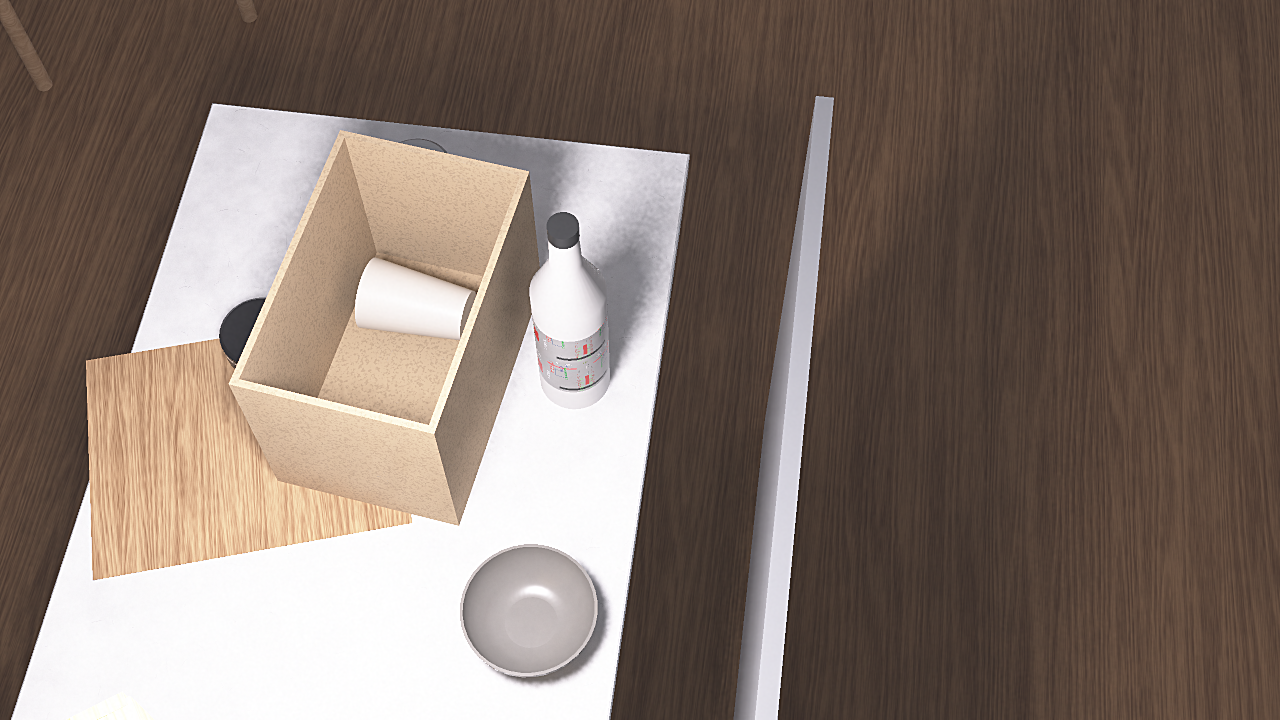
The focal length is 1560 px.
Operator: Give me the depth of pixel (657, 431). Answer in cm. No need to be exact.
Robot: About 244 cm from the camera.
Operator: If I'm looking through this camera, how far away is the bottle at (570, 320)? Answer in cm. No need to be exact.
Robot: 151 cm.
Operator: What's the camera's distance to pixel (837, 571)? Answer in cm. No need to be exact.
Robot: Around 233 cm.
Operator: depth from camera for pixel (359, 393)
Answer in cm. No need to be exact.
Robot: Close to 168 cm.
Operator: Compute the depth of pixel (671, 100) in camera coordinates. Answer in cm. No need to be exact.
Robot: That's 275 cm.
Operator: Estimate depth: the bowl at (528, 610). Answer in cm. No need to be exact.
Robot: I'd say 156 cm.
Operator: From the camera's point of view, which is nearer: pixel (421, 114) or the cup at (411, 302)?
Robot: It looks like the cup at (411, 302) is nearer.
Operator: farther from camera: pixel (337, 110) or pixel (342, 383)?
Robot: Pixel (337, 110) is more distant.
